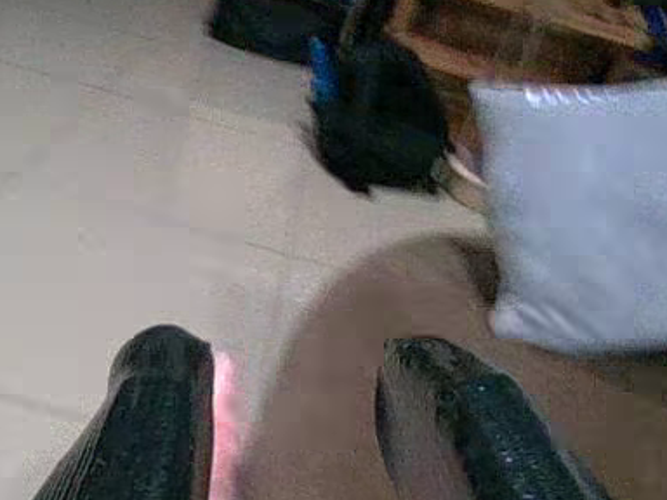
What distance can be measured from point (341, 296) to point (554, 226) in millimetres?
163

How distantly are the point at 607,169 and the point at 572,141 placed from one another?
0.118ft

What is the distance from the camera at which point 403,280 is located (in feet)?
1.924

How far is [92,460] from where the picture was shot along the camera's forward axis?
0.205 feet

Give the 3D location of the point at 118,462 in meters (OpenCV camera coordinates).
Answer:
(-0.019, 0.019, 0.062)

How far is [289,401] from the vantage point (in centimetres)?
45.7

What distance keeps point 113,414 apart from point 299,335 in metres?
0.466

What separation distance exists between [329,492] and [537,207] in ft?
0.871

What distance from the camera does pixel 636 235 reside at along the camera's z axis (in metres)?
0.504

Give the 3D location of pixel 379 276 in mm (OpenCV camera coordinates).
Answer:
(37, 23, 590)

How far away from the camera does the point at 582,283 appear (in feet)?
1.654

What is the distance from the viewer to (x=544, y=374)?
0.501 meters

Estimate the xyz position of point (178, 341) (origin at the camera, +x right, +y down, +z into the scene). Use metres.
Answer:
(-0.020, 0.012, 0.089)

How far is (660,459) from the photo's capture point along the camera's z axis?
466 millimetres

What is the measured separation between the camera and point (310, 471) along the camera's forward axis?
0.400 meters

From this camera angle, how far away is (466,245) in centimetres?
68.0
